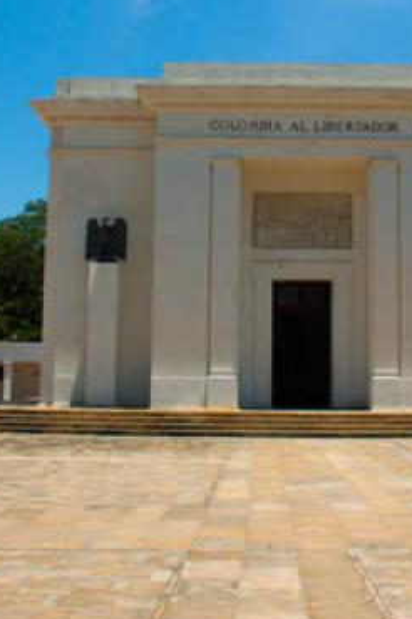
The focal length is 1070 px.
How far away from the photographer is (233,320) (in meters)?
24.8

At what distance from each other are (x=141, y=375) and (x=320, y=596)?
20042 mm

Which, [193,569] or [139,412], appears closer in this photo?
[193,569]

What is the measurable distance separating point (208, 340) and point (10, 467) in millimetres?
10298

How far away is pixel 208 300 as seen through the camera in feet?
81.5

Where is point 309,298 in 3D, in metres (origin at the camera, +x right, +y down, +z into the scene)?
(2.58, -0.27, 26.95)

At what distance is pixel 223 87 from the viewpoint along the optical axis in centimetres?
2456

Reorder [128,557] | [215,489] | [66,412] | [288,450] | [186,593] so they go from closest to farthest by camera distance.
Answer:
1. [186,593]
2. [128,557]
3. [215,489]
4. [288,450]
5. [66,412]

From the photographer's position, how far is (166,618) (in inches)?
235

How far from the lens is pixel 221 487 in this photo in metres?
12.3

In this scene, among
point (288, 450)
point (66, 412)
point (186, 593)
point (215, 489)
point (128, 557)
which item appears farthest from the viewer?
point (66, 412)

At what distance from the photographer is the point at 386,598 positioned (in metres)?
6.37

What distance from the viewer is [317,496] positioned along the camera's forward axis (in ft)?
37.5

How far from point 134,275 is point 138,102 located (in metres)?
4.19

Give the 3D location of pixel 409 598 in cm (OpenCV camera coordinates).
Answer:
(118, 165, 634)

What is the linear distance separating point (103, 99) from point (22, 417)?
8203 millimetres

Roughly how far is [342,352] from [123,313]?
18.0ft

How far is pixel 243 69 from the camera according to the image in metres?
26.3

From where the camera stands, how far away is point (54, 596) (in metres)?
6.52

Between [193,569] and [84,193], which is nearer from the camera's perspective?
[193,569]

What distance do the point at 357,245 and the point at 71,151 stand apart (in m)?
7.42

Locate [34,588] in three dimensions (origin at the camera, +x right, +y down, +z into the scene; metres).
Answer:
(-1.02, 1.65, 6.76)

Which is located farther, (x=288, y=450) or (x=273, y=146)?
(x=273, y=146)
